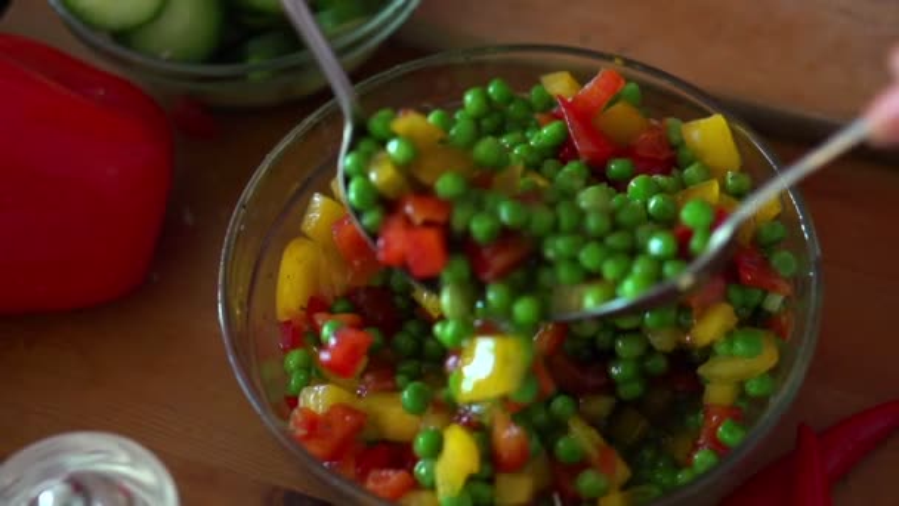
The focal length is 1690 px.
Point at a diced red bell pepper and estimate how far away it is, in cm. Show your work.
Pixel: (327, 429)
Edges: (293, 432), (364, 425)
Size in pixels = sqrt((364 - 293)^2 + (432 - 425)^2) = 71 px
Real size ≈ 2.1 cm
Distance from the camera = focal length * real size / size in pixels = 1690 * 2.1 / 71 = 50.0 cm
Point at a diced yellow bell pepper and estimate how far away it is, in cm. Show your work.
Pixel: (741, 364)
Edges: (700, 375), (778, 352)
Size in pixels = sqrt((778 - 700)^2 + (375 - 352)^2) = 81 px
Real size ≈ 2.5 cm
Distance from the camera = focal length * real size / size in pixels = 1690 * 2.5 / 81 = 52.2 cm
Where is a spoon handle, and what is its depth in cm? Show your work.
Pixel: (799, 170)
Edges: (720, 228), (870, 122)
Size in pixels = sqrt((870 - 720)^2 + (228 - 122)^2) = 184 px
Real size ≈ 4.7 cm
Distance from the camera = focal length * real size / size in pixels = 1690 * 4.7 / 184 = 43.2 cm
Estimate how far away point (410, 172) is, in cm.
49.4
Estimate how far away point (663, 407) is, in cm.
52.9
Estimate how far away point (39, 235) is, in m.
0.560
